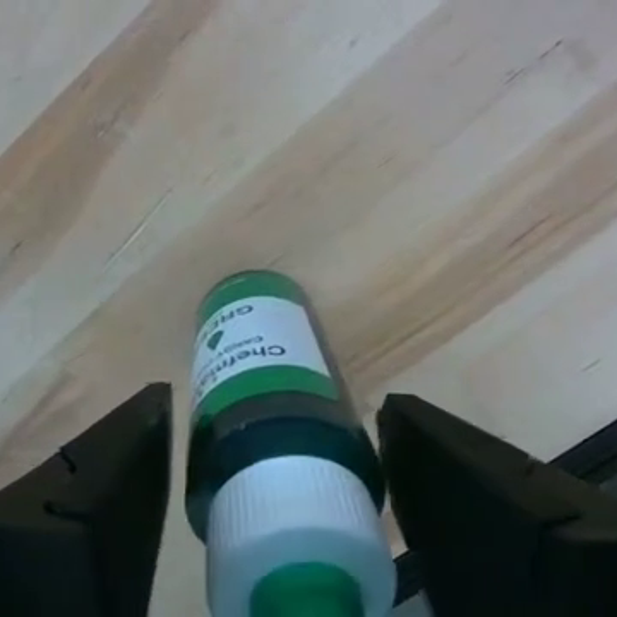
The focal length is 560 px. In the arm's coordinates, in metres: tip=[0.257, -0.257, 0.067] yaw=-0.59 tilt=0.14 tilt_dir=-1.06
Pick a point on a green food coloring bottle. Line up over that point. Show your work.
Green food coloring bottle: at (257, 371)
Spot straight below the gripper: (282, 410)
Gap right in the picture ≈ -0.006 m
Gap up in the picture ≈ 0.011 m
Picture right, in the arm's axes = (cos(yaw), sin(yaw)) = (cos(-0.59), sin(-0.59)) = (0.831, -0.556)
Picture up, in the arm's axes = (-sin(yaw), cos(yaw)) = (0.556, 0.831)
Move = gap right × picture right + gap up × picture up = -0.006 × (0.831, -0.556) + 0.011 × (0.556, 0.831) = (0.001, 0.012) m
Target = tip + move = (0.257, -0.257) + (0.001, 0.012) = (0.258, -0.245) m
Distance to move = √(0.001² + 0.012²) = 0.012 m
Already lined up (within 0.02 m)? 0.012 < 0.02, so yes
